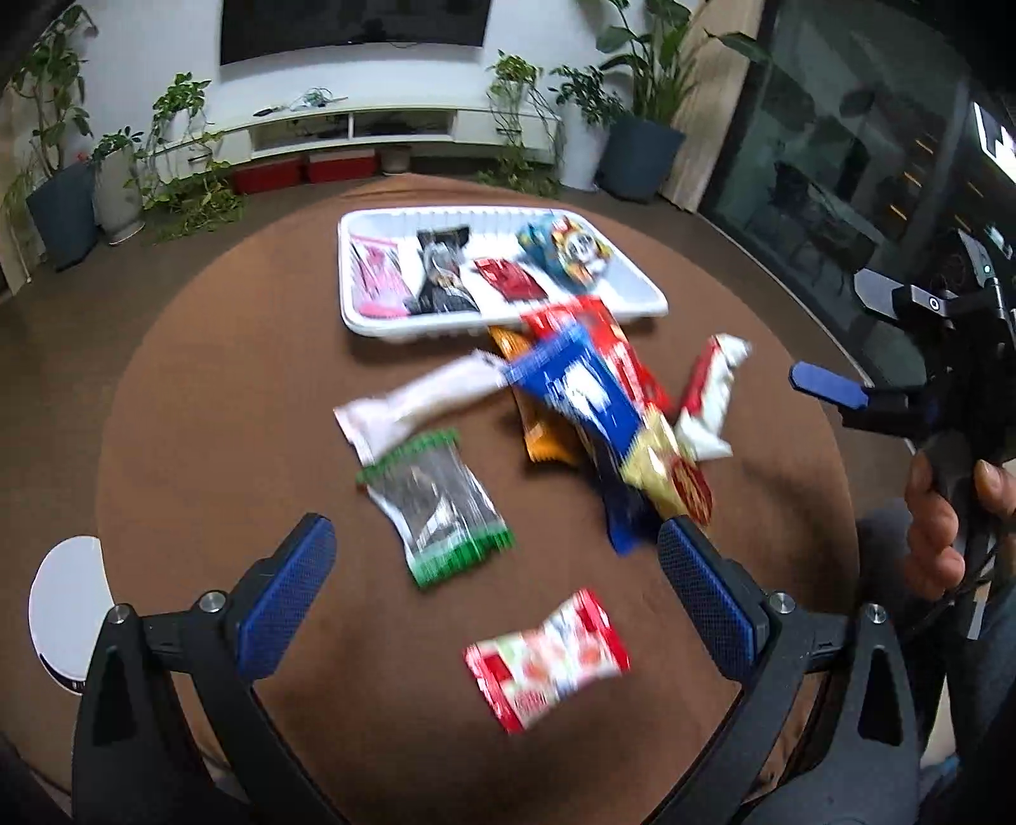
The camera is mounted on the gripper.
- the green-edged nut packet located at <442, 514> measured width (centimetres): 5.2
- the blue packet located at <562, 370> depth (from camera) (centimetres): 22.9
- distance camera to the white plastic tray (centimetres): 36.8
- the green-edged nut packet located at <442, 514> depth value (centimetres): 20.0
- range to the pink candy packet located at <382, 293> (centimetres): 29.2
